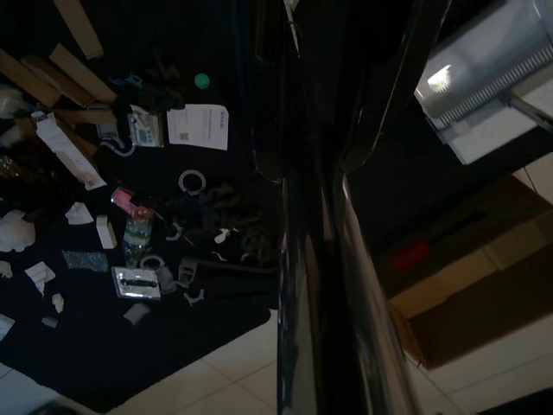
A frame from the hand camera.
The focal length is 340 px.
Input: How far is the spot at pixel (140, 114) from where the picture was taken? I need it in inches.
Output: Roughly 28.9in.
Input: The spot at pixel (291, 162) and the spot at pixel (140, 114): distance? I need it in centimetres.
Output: The distance is about 73.1cm.
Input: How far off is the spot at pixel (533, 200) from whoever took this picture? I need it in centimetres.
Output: I'd estimate 69.6cm.
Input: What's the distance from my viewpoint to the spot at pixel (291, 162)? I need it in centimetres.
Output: 8.5cm, roughly.
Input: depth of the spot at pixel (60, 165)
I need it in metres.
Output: Roughly 0.764m.
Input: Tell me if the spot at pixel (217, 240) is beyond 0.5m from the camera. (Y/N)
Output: Y
